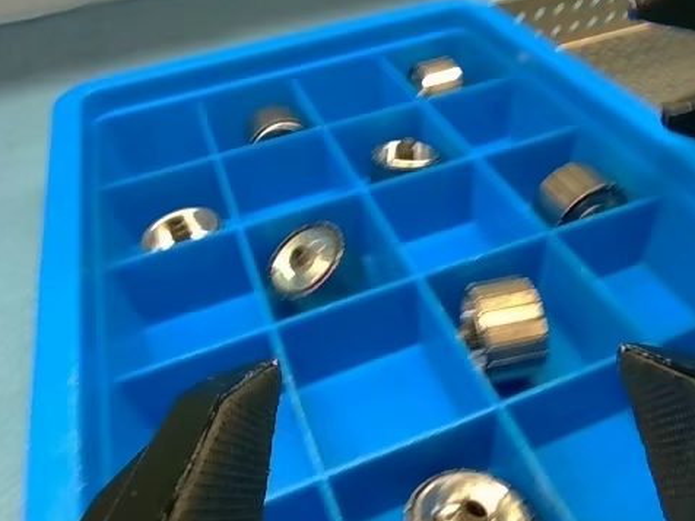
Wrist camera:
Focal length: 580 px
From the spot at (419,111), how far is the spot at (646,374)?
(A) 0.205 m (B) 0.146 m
(A) 0.205 m
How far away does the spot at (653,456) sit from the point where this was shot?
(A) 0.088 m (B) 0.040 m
(A) 0.088 m
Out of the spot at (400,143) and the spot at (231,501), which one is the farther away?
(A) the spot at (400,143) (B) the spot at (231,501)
(A) the spot at (400,143)
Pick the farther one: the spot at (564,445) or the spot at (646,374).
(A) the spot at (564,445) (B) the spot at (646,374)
(A) the spot at (564,445)
